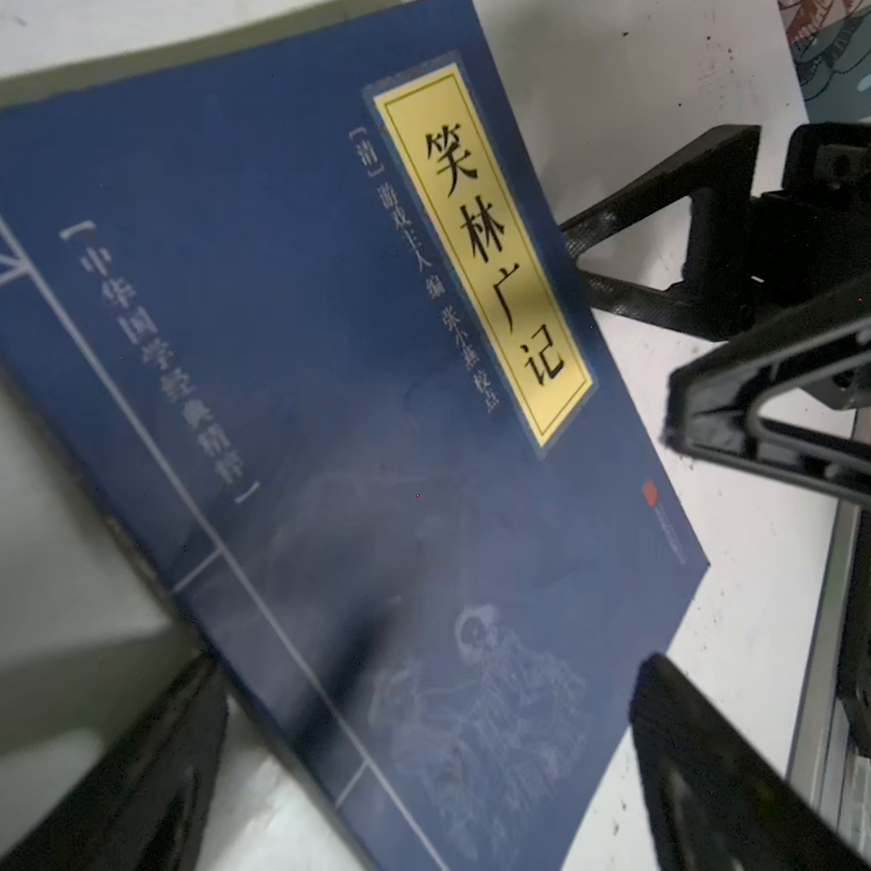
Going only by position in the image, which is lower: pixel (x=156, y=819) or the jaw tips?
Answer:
In the image, pixel (x=156, y=819) appears lower than the jaw tips.
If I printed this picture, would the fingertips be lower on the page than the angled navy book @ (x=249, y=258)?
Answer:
Yes.
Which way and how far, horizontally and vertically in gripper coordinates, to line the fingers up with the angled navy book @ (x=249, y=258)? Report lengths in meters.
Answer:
It's 0.03m left and 0.06m up.
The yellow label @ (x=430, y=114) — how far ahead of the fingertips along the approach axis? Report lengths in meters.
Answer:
Around 0.08m forward.
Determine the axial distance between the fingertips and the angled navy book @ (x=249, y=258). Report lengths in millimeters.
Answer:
Close to 33mm.
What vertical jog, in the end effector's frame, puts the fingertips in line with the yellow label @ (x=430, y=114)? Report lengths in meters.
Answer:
The gripper should go 0.08m up.
